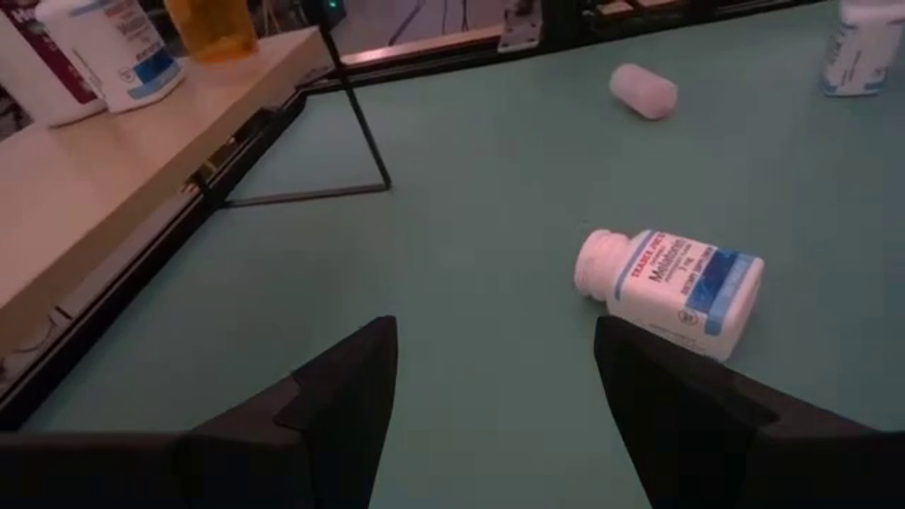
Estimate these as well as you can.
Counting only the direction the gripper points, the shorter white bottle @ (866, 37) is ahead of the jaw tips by 26.3 centimetres.
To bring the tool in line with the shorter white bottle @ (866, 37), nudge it right.
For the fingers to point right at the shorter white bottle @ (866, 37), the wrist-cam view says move up.
